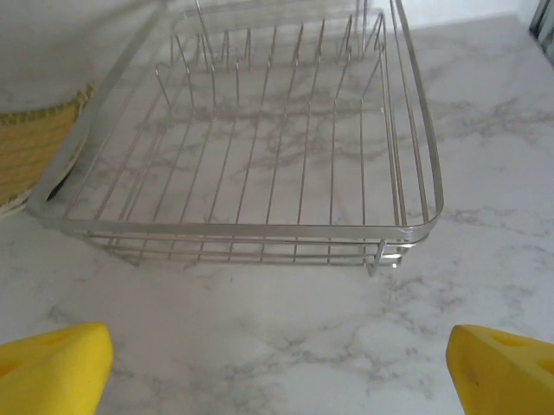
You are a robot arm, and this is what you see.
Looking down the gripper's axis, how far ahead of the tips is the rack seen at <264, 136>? Roughly 36.4 cm.
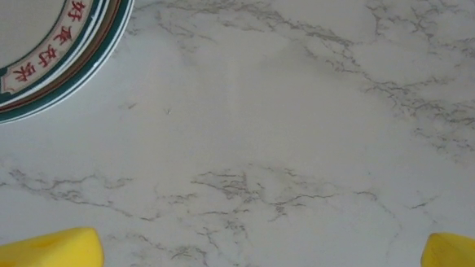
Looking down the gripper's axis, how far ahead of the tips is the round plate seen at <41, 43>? Roughly 12.1 cm.
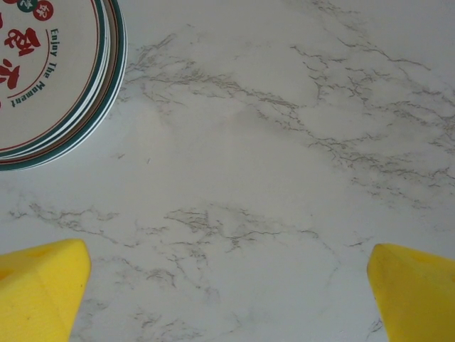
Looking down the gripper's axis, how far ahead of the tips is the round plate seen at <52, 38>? Roughly 16.9 cm.
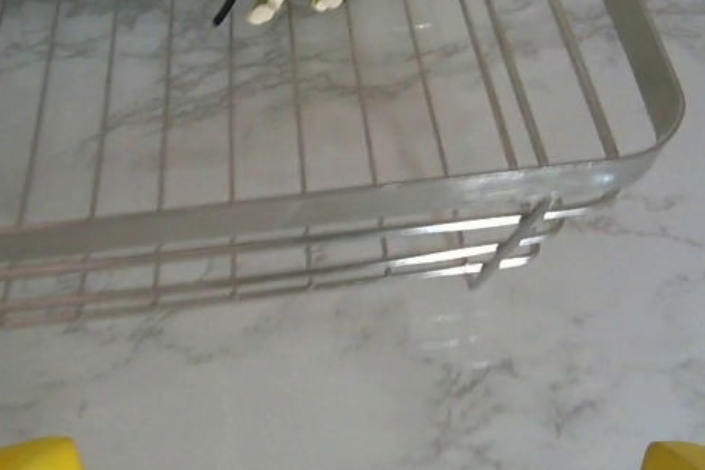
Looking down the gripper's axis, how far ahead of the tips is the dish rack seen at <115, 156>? Roughly 20.2 cm.
